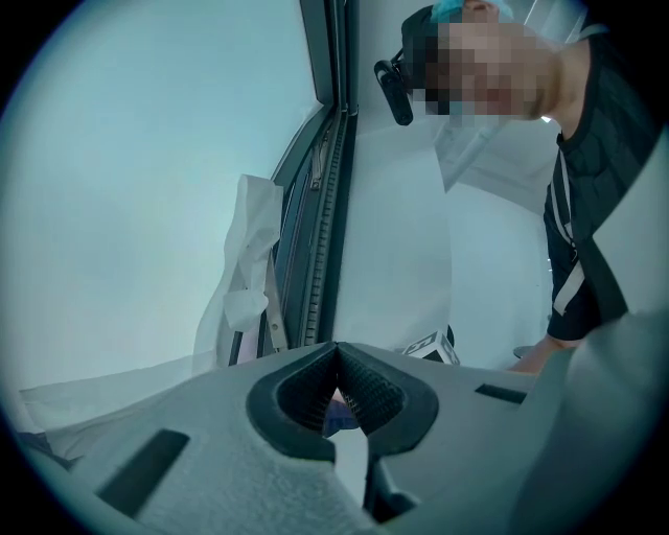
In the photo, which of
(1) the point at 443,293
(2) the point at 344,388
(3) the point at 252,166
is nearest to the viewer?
(2) the point at 344,388

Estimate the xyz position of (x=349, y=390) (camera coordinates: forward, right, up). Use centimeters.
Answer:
(8.9, 0.9, -8.2)

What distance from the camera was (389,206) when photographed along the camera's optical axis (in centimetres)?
34.6

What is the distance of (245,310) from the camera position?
223 millimetres

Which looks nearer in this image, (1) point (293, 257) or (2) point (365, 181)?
(1) point (293, 257)

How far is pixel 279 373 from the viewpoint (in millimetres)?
65

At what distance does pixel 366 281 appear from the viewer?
1.048ft

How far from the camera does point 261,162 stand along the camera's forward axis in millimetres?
263

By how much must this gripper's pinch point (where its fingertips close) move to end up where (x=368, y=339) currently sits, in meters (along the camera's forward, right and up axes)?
(0.186, 0.058, -0.091)

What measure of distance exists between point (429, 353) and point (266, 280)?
28.4 cm

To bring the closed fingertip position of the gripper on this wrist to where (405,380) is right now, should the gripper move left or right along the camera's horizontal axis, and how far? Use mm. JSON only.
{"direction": "right", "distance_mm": 23}

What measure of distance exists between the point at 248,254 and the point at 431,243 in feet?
1.185

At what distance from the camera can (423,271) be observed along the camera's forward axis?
307 mm

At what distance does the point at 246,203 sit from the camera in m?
0.229

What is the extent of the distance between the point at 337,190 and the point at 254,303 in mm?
269

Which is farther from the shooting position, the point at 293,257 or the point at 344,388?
the point at 293,257

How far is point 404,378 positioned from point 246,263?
24.9 cm

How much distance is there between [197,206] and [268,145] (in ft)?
0.657

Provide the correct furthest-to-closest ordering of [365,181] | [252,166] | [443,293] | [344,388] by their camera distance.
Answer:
[365,181], [443,293], [252,166], [344,388]

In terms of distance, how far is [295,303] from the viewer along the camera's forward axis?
0.289 meters

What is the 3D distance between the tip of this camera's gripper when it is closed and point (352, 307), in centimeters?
20.7

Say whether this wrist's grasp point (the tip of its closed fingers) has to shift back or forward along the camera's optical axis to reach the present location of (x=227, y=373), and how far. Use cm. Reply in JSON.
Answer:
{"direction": "back", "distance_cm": 4.9}

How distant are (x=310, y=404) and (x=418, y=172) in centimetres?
49.5

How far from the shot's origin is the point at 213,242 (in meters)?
0.206

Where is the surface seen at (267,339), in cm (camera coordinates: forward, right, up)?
(29.9, -14.3, -15.1)

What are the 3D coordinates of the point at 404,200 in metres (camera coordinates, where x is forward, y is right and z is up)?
(0.345, 0.164, 0.161)
